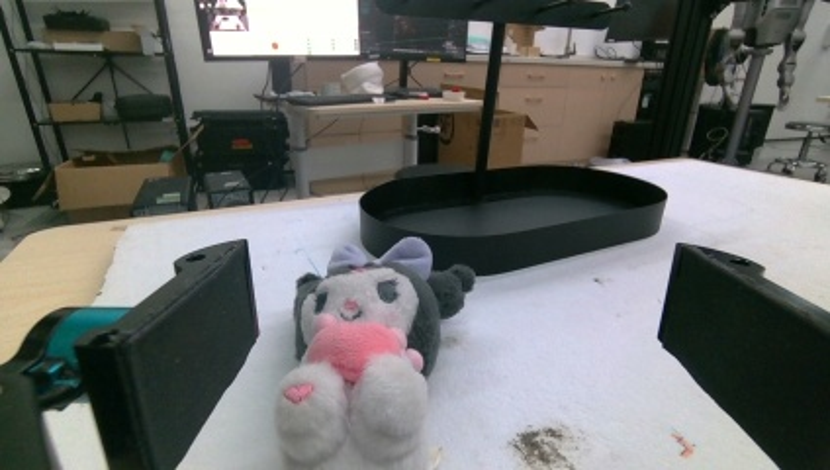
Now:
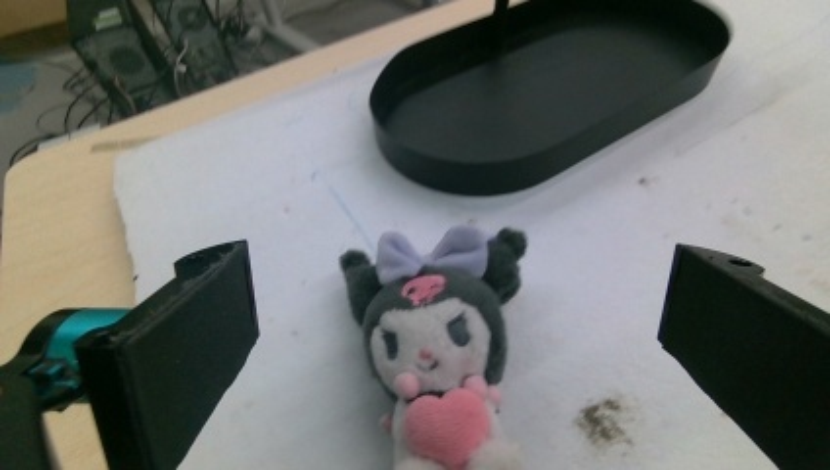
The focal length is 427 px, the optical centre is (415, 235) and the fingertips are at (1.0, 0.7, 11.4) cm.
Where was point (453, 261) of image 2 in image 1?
[398, 262]
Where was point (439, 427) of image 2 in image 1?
[344, 334]
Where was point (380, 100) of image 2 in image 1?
[371, 208]
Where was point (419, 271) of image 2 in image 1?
[365, 264]
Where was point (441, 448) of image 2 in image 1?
[341, 349]
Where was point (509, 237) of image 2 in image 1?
[458, 270]
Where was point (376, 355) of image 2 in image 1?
[304, 313]
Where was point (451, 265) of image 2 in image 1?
[395, 263]
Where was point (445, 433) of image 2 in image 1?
[348, 338]
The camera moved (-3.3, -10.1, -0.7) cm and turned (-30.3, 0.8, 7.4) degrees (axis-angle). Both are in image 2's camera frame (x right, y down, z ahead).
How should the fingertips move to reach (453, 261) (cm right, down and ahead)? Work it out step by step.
Match in image 1: (398, 262)
Lens distortion: small
With the camera's turn undone = (398, 262) rotated by (30.3, -0.8, -7.4) degrees = (378, 24)
Shift in y = 24 - 261 = -237 px
Pixels from centre = 24 - 235 = -211 px
Depth = (focal length * move down - pixels from centre * move ahead) / shift = (427 * (-10.1) - (-211) * (-0.7)) / (-237) = (-4312.7 - 147.7) / (-237) = -4460.4 / (-237) = 18.8 cm
Right of the camera = (x - centre x) * depth / focal length = (453 - 415) * 18.8 / 427 = 1.7 cm
Down from the camera = (y - centre y) * depth / focal length = (261 - 235) * 18.8 / 427 = 1.1 cm
Offset = (right, down, depth) - fingertips = (1.7, 1.1, 18.8) - (1.0, 0.7, 11.4) = (0.7, 0.4, 7.4) cm
Between the fingers? no
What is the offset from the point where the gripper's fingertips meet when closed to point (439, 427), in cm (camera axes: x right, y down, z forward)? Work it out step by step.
Match in image 1: (344, 334)
Lens distortion: small
With the camera's turn undone = (344, 334) rotated by (30.3, -0.8, -7.4) degrees = (335, 112)
Shift in y = 112 - 427 = -315 px
Pixels from centre = 112 - 235 = -123 px
Depth = (focal length * move down - pixels from centre * move ahead) / shift = (427 * (-10.1) - (-123) * (-0.7)) / (-315) = (-4312.7 - 86.1) / (-315) = -4398.8 / (-315) = 14.0 cm
Right of the camera = (x - centre x) * depth / focal length = (439 - 415) * 14.0 / 427 = 0.8 cm
Down from the camera = (y - centre y) * depth / focal length = (427 - 235) * 14.0 / 427 = 6.3 cm
Offset = (right, down, depth) - fingertips = (0.8, 6.3, 14.0) - (1.0, 0.7, 11.4) = (-0.2, 5.6, 2.6) cm
Between the fingers? no
